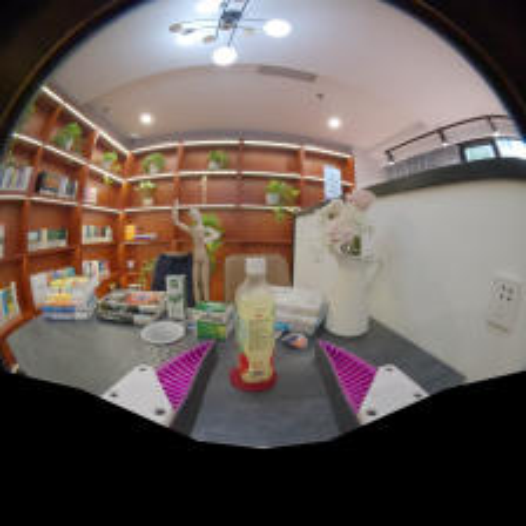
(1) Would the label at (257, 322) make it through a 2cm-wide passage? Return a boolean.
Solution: false
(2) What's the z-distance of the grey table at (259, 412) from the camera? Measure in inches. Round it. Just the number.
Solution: 10
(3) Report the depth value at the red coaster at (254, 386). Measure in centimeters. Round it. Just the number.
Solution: 30
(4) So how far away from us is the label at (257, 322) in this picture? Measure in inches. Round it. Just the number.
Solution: 11
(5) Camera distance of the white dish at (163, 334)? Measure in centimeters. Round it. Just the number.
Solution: 33
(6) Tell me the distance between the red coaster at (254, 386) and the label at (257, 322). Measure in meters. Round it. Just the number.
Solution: 0.12
